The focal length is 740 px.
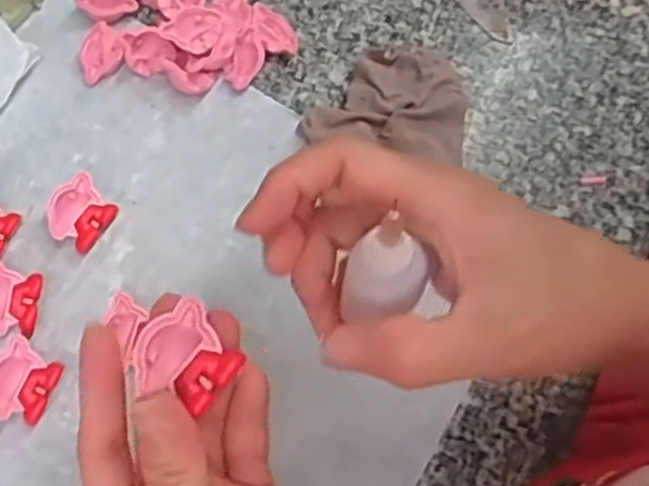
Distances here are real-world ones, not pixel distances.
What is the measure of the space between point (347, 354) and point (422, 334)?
0.077 ft

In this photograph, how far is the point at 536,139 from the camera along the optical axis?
1.535 ft

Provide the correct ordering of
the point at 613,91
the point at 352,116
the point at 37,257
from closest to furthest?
the point at 37,257 → the point at 352,116 → the point at 613,91

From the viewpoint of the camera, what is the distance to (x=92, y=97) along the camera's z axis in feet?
1.398

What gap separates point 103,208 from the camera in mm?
392

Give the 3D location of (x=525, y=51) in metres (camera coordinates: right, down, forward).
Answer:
(0.127, -0.124, 0.490)

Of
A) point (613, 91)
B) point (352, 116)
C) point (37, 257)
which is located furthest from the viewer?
point (613, 91)

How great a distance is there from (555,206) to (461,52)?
11.3 centimetres

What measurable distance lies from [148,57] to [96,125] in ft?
0.169

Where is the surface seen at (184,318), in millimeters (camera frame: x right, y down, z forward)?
(-49, 26, 257)

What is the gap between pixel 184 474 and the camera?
235 millimetres

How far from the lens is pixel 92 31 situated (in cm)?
42.5

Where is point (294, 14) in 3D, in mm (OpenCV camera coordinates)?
(-20, -148, 473)

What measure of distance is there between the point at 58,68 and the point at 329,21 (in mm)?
175

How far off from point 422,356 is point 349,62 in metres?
0.277

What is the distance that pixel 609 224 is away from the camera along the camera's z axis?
0.454 meters

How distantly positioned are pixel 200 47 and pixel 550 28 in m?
0.235

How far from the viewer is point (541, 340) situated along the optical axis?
0.773 feet

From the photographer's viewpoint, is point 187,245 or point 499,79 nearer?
point 187,245

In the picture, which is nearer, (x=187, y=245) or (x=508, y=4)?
(x=187, y=245)

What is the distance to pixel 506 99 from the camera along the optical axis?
1.556 feet

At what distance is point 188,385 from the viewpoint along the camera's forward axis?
0.247 meters

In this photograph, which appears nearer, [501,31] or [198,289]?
[198,289]
